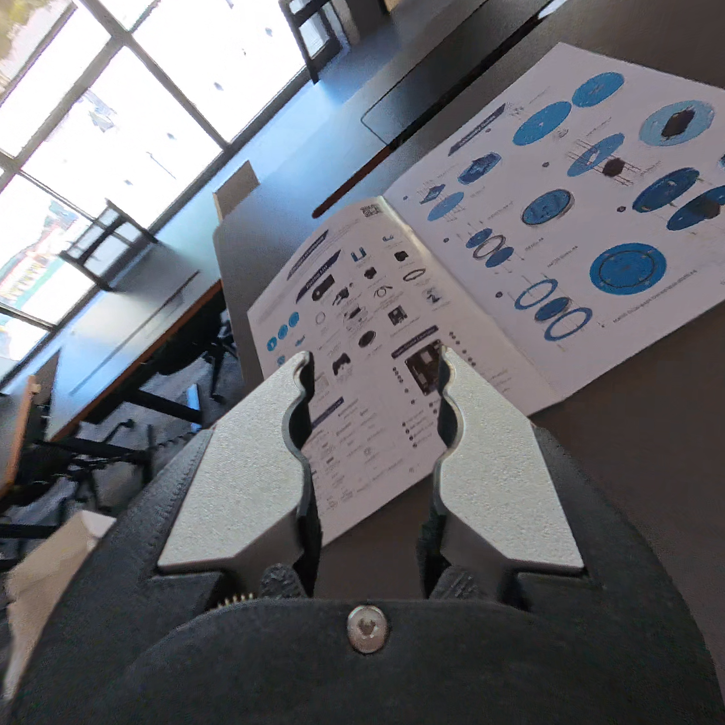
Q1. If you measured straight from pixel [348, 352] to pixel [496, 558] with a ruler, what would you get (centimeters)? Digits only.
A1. 24

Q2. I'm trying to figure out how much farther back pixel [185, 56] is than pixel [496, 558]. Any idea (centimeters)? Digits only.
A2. 263

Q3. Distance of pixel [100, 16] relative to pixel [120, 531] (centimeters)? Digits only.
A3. 357

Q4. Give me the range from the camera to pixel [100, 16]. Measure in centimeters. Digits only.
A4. 242

